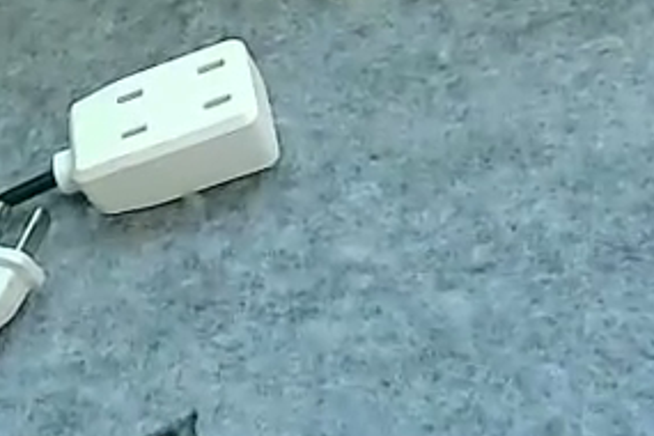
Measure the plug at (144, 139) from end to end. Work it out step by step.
True size ≈ 5.6 cm
Opposite edges: (53, 171), (267, 96)
Size in the image = sqrt((267 - 53)^2 + (171 - 96)^2) = 227 px
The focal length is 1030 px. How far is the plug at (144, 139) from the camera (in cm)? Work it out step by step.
Depth = focal length * true size / size in the image = 1030 * 5.6 / 227 = 25.4 cm
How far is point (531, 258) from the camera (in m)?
0.221
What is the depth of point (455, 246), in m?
0.227
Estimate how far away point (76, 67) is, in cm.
28.8
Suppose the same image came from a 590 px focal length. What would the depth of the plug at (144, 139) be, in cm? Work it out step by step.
Depth = focal length * true size / size in the image = 590 * 5.6 / 227 = 14.6 cm
